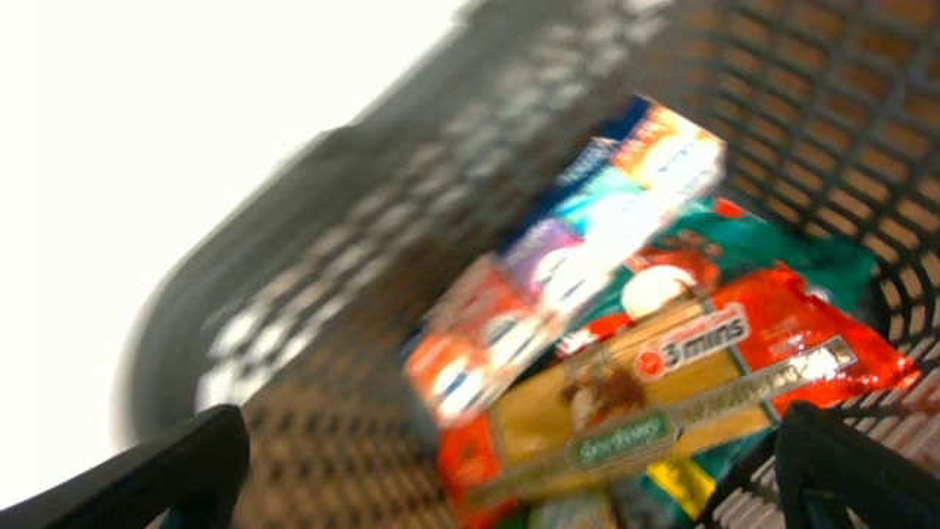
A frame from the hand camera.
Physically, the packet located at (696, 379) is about 30 cm in length.
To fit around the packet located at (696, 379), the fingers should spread 9 cm.
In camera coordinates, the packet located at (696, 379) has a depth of 30 cm.
